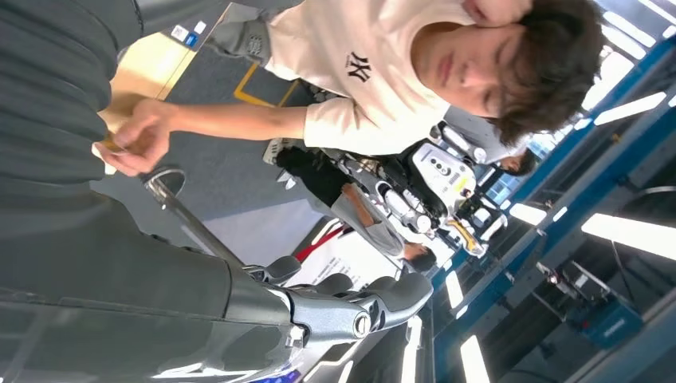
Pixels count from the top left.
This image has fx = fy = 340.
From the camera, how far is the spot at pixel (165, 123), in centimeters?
53.7
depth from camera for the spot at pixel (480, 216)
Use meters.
2.048
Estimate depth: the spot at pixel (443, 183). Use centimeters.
192.6
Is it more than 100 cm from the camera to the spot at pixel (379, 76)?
Nope
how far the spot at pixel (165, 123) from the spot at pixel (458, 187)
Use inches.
65.9
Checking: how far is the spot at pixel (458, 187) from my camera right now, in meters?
1.915
